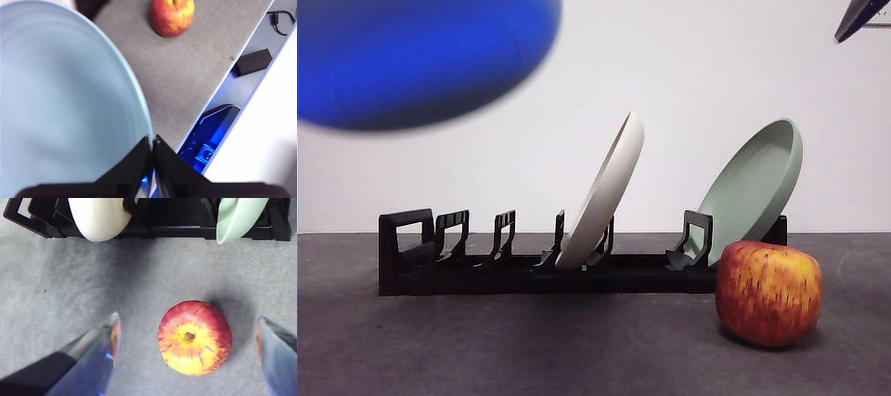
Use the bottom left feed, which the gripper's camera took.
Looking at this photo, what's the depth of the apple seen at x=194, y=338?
27.5 centimeters
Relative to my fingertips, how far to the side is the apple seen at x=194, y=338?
0.6 centimeters right
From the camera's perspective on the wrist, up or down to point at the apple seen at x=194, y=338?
Down
